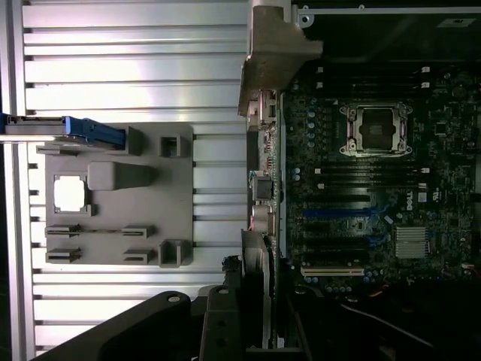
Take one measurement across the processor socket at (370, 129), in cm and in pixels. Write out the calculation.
Physical size: about 8.4 cm
Opposite edges: (346, 129), (406, 129)
Apparent size = 406 - 346 = 60 px
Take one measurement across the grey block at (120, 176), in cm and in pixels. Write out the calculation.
Physical size: about 2.7 cm
Opposite edges: (120, 162), (120, 189)
Apparent size = 189 - 162 = 27 px
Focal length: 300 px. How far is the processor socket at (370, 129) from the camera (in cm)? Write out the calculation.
Depth = focal length * physical size / apparent size = 300 * 8.4 / 60 = 42.0 cm
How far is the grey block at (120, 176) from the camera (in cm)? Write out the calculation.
Depth = focal length * physical size / apparent size = 300 * 2.7 / 27 = 30.0 cm
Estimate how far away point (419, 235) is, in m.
0.411
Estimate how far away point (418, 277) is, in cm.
42.0
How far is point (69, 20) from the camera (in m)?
0.433
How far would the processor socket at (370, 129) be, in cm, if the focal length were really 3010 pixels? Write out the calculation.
Depth = focal length * physical size / apparent size = 3010 * 8.4 / 60 = 421.4 cm
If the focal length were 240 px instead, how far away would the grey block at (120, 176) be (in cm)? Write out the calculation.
Depth = focal length * physical size / apparent size = 240 * 2.7 / 27 = 24.0 cm
